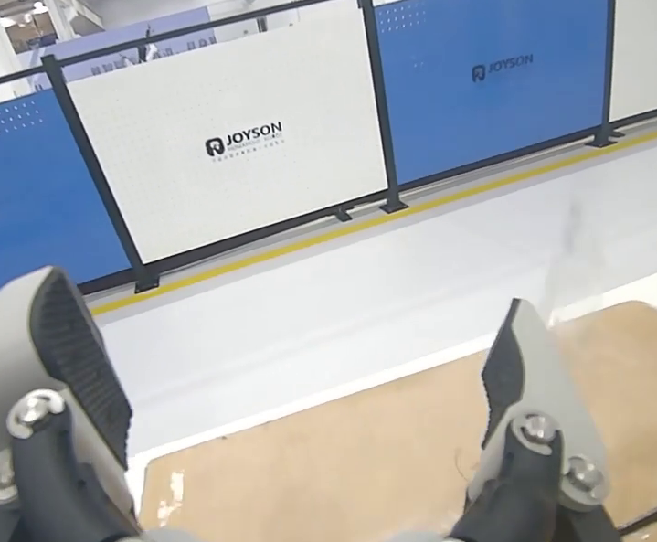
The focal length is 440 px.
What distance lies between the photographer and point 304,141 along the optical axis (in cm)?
241.0

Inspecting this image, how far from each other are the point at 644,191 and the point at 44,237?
306.6 cm

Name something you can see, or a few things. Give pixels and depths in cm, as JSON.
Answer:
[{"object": "fence panels", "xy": [227, 164], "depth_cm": 232.0}]

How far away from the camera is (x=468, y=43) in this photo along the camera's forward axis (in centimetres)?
245.9

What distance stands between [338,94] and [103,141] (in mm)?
1234

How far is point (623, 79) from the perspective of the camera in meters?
2.80

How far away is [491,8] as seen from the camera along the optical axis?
2.41 meters

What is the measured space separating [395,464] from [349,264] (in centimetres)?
200.4

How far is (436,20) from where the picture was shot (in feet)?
7.75

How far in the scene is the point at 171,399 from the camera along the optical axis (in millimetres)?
1518

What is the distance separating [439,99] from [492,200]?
65.0 cm

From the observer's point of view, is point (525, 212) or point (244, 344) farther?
point (525, 212)

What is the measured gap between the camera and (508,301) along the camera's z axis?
1.70m

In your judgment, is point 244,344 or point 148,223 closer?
point 244,344

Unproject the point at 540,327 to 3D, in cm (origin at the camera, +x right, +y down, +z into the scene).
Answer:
(5.1, 1.4, 10.9)

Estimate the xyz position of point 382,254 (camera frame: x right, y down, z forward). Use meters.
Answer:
(0.268, -0.081, 2.217)

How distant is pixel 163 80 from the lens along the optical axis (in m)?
2.06

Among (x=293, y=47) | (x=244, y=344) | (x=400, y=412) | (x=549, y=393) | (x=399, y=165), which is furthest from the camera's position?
(x=399, y=165)
